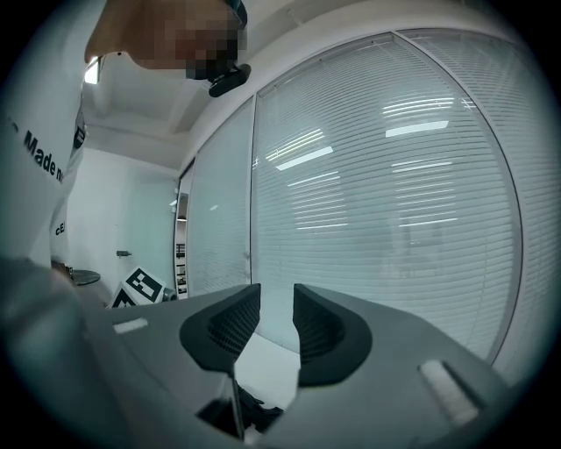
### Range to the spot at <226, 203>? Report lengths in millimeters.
889 mm.

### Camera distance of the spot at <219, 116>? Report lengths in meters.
1.266 m.

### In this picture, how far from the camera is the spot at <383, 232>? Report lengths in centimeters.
35.7 cm.

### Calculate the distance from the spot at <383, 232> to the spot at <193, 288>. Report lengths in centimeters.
169.6 cm.

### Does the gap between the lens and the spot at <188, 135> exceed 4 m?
No.

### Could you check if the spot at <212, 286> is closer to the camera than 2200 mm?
Yes.

